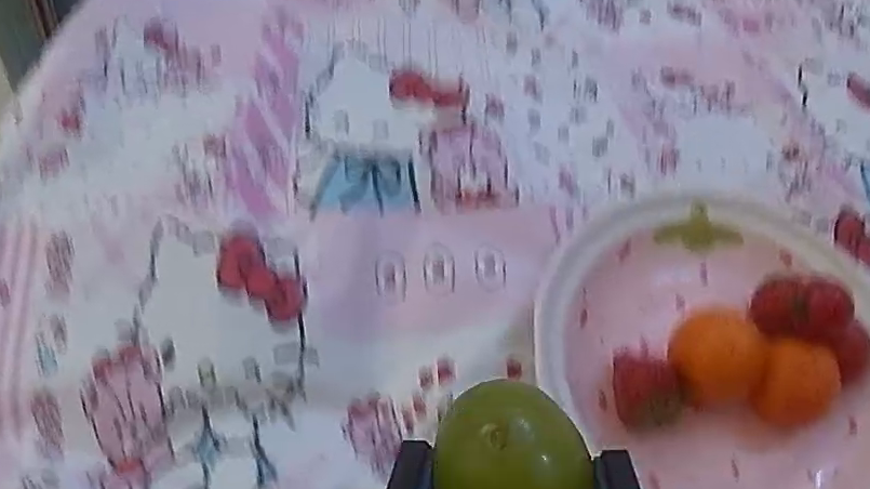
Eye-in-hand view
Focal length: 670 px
Please work out how wide the strawberry at (647, 386) is. Answer in millimetres. Number only. Answer: 29
how far away is the strawberry at (647, 386) from the camera in this shot
Answer in millimetres. Number only. Answer: 268
